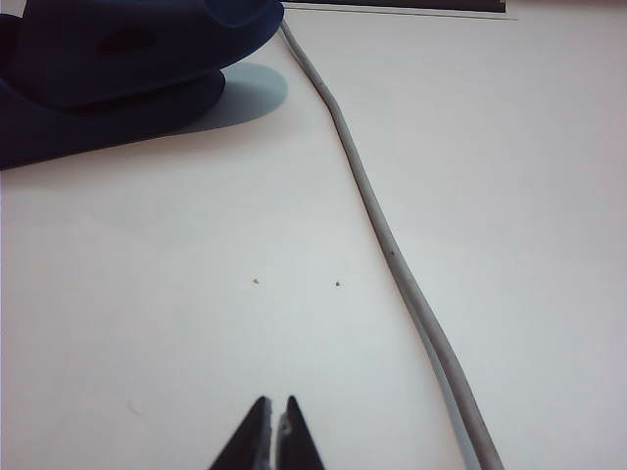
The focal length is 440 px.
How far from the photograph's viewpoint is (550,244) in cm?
23.7

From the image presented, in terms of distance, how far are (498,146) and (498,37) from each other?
182 mm

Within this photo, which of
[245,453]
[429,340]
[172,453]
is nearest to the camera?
[245,453]

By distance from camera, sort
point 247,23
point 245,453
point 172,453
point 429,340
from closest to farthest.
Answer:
point 245,453 < point 172,453 < point 429,340 < point 247,23

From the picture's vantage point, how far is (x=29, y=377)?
0.194m

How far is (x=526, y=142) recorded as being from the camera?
0.302 metres

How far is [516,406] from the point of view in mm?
177

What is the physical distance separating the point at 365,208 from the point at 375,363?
10.1 centimetres

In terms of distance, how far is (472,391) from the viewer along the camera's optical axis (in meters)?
0.182

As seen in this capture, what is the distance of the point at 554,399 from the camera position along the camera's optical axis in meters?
0.178

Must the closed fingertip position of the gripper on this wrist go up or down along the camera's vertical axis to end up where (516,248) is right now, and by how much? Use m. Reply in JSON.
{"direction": "up", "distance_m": 0.029}

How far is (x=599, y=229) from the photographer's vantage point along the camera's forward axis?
24.2 cm

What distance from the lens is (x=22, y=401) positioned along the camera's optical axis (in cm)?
18.6

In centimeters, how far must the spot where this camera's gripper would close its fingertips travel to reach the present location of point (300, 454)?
1.7

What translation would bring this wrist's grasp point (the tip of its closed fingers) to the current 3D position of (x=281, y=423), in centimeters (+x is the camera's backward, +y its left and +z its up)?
(-8.0, 0.6, -3.8)

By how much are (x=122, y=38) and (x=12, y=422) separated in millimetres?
216

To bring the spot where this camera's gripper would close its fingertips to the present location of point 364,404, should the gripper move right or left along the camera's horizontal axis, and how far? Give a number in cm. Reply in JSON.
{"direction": "right", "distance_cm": 2.7}

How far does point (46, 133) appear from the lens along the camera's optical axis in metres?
0.298

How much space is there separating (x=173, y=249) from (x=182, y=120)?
12.4 cm

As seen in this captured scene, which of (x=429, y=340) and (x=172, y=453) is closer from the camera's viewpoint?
(x=172, y=453)

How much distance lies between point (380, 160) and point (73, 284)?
0.638ft

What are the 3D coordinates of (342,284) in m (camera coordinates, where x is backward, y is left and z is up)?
(-0.225, -0.012, -0.026)

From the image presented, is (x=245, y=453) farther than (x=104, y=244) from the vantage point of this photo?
No

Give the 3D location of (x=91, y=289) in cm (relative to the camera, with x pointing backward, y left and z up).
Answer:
(-22.9, 11.6, -2.9)

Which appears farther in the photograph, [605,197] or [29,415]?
[605,197]

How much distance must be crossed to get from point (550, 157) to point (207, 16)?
234mm

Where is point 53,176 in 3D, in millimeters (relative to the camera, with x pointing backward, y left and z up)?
(-299, 177, 38)
